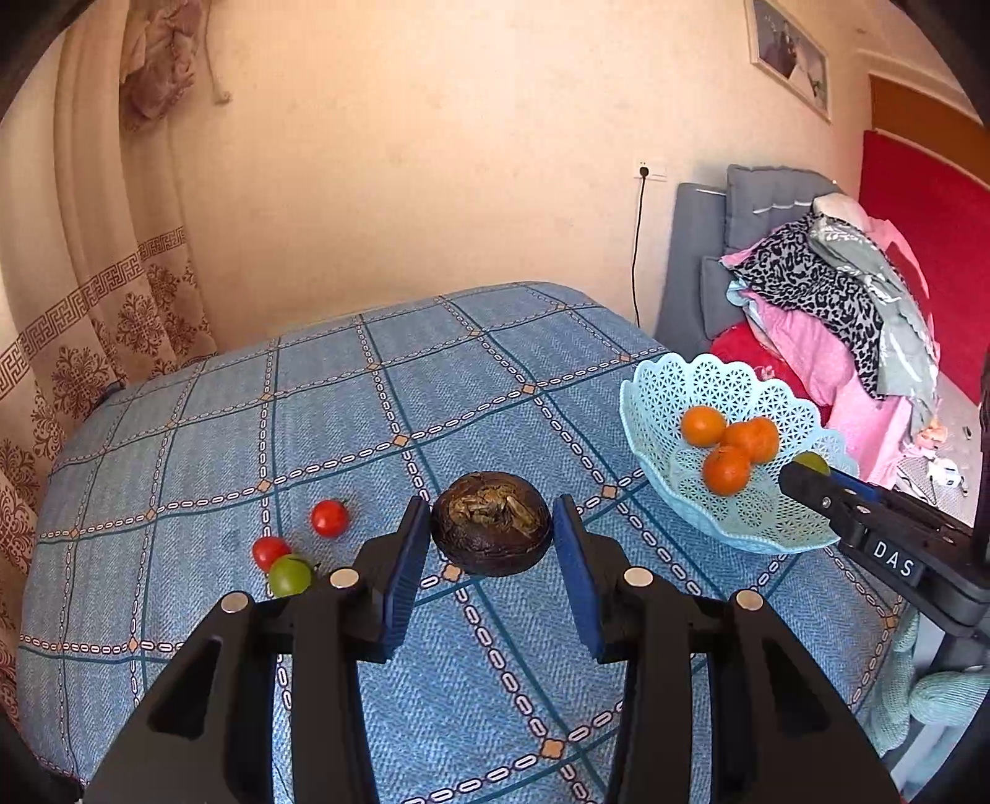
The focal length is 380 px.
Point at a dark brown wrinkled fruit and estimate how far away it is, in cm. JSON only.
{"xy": [489, 523], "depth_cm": 11.2}
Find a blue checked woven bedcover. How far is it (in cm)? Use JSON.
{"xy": [372, 409], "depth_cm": 34.4}
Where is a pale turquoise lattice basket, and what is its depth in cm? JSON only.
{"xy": [758, 520], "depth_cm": 22.8}
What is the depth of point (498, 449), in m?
0.305
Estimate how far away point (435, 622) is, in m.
0.199
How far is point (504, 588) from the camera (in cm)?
21.6
